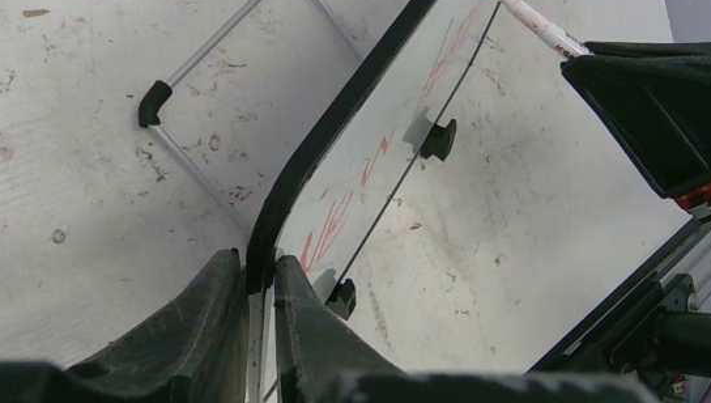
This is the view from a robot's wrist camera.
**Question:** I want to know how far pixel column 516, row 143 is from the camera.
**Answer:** 50.6 centimetres.

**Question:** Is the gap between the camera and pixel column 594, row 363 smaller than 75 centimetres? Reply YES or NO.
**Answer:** YES

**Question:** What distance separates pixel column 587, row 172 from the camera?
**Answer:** The depth is 57.6 centimetres.

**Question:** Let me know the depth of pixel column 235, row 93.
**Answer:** Its depth is about 32.8 centimetres.

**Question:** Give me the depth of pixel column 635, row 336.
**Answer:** That's 58.6 centimetres.

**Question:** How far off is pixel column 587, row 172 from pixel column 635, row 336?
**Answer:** Just about 16.7 centimetres.

